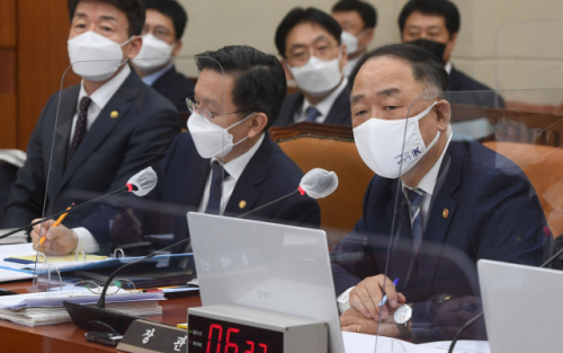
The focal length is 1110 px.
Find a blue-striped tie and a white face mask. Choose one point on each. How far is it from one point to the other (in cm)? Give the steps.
Blue-striped tie: at (416, 215), depth: about 172.1 cm
White face mask: at (391, 144), depth: about 194.7 cm
Gap across the image: about 11.8 cm
Depth gap = 194.7 - 172.1 = 22.6 cm
Total distance = sqrt(gap across the image^2 + depth gap^2) = sqrt(11.8^2 + 22.6^2) = 25.5 cm
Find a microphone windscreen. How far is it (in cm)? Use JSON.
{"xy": [319, 183], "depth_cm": 199.5}
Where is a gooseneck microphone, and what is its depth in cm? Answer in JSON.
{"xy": [122, 321], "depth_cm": 193.7}
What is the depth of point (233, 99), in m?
2.308
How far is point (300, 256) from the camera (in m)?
1.691
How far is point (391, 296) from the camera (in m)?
1.692
